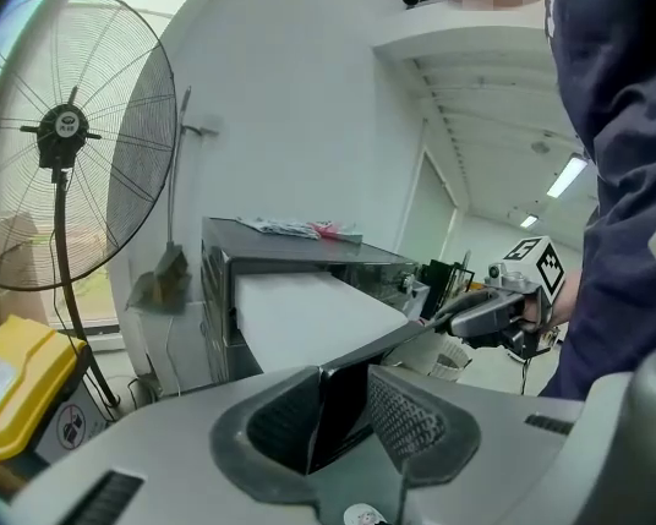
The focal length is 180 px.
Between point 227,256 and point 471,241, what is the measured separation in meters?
5.943

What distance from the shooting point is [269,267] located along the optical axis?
10.66 inches

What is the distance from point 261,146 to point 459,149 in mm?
3502

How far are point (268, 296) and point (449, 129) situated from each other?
348.0cm

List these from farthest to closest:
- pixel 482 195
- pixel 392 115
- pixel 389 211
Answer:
pixel 482 195
pixel 389 211
pixel 392 115

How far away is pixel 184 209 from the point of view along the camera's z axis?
2.337 feet

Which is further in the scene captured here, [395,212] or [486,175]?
[486,175]

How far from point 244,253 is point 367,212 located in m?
1.581

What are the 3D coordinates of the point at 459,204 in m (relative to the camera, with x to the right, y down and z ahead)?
(3.656, -1.688, 4.407)

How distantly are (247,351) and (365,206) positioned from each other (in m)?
1.589

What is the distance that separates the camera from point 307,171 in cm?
110.9

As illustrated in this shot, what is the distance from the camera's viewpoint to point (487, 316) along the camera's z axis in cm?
16.5

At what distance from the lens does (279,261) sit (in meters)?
0.275

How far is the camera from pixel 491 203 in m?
4.199

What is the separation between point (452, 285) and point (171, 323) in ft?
13.671

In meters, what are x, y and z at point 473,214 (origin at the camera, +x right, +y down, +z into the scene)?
(4.251, -1.497, 4.518)

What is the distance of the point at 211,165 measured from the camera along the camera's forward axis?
2.416ft

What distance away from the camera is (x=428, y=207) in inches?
120.92

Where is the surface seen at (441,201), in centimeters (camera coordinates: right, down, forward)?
(243.6, -137.7, 354.4)

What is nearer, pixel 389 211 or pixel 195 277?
pixel 195 277

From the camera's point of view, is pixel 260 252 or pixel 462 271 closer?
pixel 260 252

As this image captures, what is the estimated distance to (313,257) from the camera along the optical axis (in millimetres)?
328

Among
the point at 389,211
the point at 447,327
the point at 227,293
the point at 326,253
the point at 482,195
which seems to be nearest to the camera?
the point at 447,327
